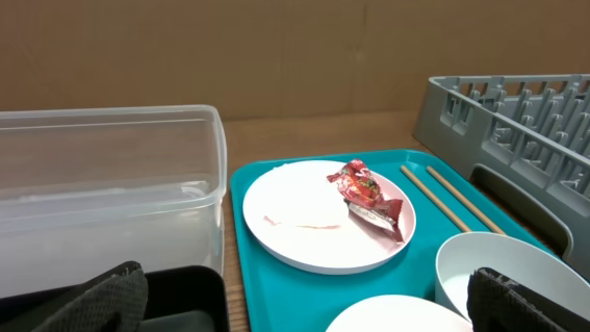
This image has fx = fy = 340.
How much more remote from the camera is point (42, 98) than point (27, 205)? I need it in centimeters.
~16.1 centimetres
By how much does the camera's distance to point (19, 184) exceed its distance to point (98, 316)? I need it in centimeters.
~30.3 centimetres
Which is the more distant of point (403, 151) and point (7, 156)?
point (403, 151)
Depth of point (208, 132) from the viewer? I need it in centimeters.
~38.3 centimetres
